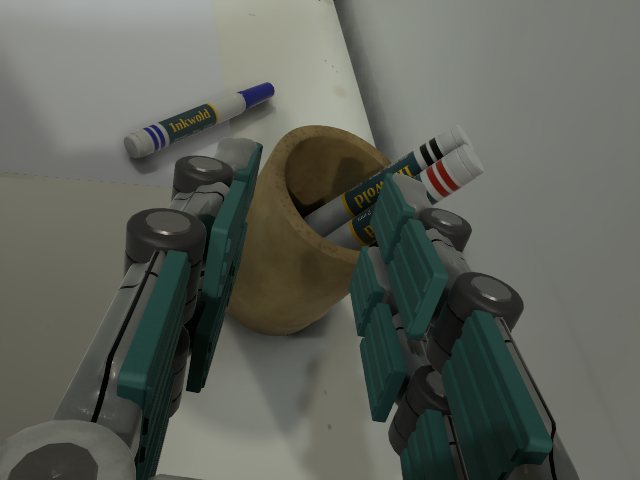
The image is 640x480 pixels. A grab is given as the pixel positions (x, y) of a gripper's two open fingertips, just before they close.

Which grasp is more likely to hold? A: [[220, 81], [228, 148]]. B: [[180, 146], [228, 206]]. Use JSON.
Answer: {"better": "A", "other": "misses"}

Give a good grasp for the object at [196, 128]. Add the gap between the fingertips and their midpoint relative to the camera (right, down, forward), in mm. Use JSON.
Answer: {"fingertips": [[191, 102], [223, 139]], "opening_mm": 38, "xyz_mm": [-86, -92, 372]}

